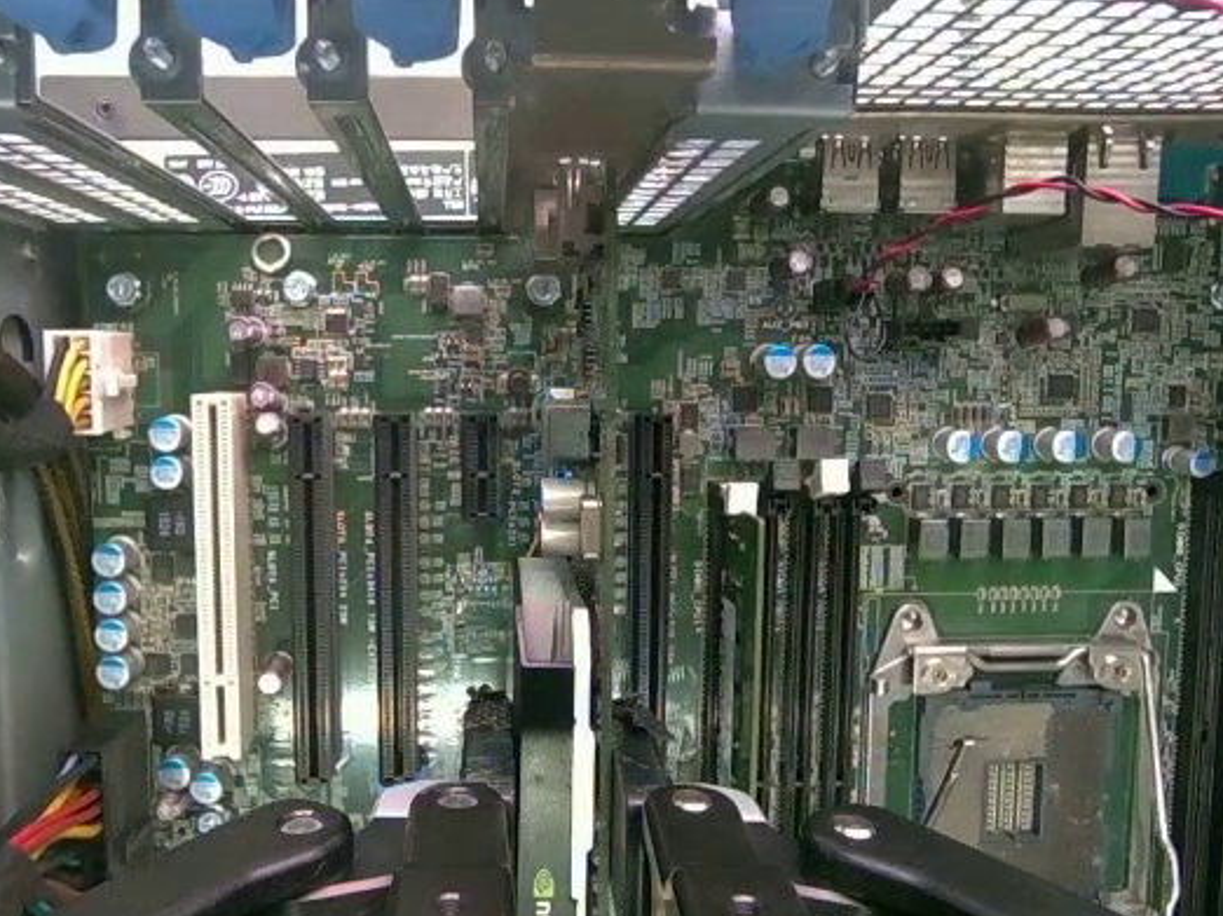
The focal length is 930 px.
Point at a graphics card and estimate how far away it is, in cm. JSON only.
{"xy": [551, 760], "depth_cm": 12.9}
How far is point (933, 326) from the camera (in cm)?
21.4
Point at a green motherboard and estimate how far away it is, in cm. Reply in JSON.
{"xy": [750, 361], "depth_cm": 22.5}
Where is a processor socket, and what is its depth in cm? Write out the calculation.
Location: (1008, 769)
Opposite edges: (863, 762), (1156, 762)
Span in the image = 1156 − 863 = 293 px
True span ≈ 7.7 cm
Distance = focal length × true span / span in the image = 930 × 7.7 / 293 = 24.4 cm
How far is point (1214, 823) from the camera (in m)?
0.237
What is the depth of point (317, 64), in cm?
11.2
